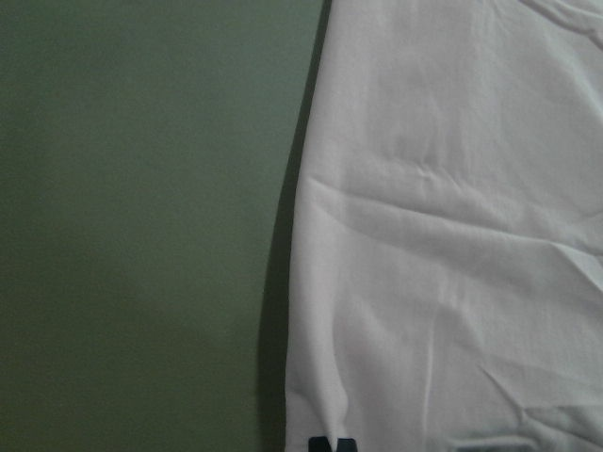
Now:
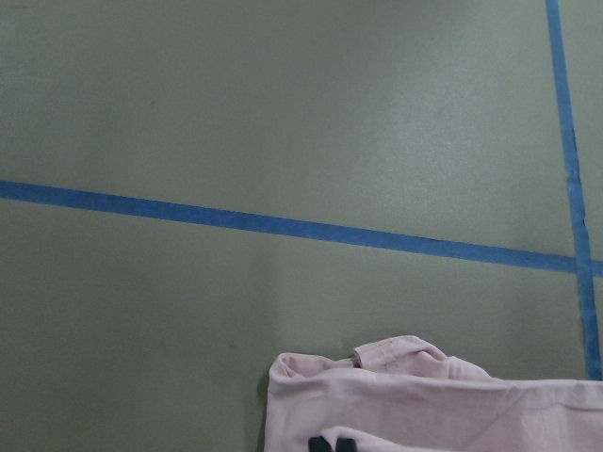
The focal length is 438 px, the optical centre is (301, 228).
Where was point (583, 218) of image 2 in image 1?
out of view
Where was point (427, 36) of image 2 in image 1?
out of view
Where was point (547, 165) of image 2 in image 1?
out of view
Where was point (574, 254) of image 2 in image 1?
out of view
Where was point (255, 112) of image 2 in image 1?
out of view
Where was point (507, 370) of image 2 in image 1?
out of view
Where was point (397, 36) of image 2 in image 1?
out of view
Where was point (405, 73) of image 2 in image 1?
out of view
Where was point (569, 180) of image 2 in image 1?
out of view
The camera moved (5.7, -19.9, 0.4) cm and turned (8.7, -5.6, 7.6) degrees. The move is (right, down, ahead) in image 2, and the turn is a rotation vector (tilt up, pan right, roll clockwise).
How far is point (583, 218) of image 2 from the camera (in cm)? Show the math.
Match in image 1: out of view, so can't triangulate
Depth ≈ 26.8 cm
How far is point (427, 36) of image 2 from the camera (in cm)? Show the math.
Match in image 1: out of view, so can't triangulate
Depth ≈ 29.8 cm
